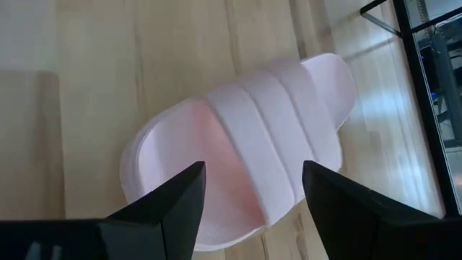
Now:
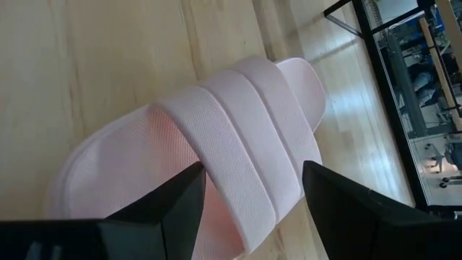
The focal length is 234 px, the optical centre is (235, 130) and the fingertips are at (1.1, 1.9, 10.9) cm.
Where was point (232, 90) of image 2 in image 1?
[263, 88]
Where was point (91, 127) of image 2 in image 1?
[151, 110]
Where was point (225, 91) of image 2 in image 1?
[258, 88]
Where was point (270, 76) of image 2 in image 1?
[299, 78]
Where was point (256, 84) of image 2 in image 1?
[285, 84]
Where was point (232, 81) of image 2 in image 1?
[264, 80]
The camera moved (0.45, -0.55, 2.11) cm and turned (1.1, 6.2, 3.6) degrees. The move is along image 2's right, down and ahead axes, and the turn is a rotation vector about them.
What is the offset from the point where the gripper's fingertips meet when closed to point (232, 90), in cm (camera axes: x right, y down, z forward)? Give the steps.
Match in image 1: (263, 88)
Lens distortion: small
Without the rotation = (263, 88) rotated by (-1.1, -6.2, -3.6) degrees = (235, 92)
Parallax in x = 235 − 232 = 3 px, too small to triangulate
Estimated depth ≈ 11.4 cm
Right of the camera = (x − centre x) × depth / focal length = (232 − 235) × 11.4 / 234 = -0.1 cm
Down from the camera = (y − centre y) × depth / focal length = (90 − 130) × 11.4 / 234 = -1.9 cm
From the fingertips = (right, down, depth) − fingertips = (-0.1, -1.9, 11.4) − (1.1, 1.9, 10.9) = (-1.2, -3.8, 0.5) cm
Between the fingers? no
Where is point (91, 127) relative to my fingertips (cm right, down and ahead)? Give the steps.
Match in image 1: (151, 110)
Lens distortion: small
Without the rotation = (151, 110) rotated by (-1.1, -6.2, -3.6) degrees = (120, 120)
Parallax in x = 120 − 91 = 29 px
Pixels from centre = 120 − 235 = -115 px
Depth = (focal length × move right − pixels from centre × move ahead) / parallax = (234 × 0.45 − (-115) × 2.11) / 29 = (105.3 − (-242.65)) / 29 = 347.95 / 29 = 12.0 cm
Right of the camera = (x − centre x) × depth / focal length = (91 − 235) × 12.0 / 234 = -7.4 cm
Down from the camera = (y − centre y) × depth / focal length = (127 − 130) × 12.0 / 234 = -0.2 cm
From the fingertips = (right, down, depth) − fingertips = (-7.4, -0.2, 12.0) − (1.1, 1.9, 10.9) = (-8.5, -2.1, 1.1) cm
Between the fingers? no
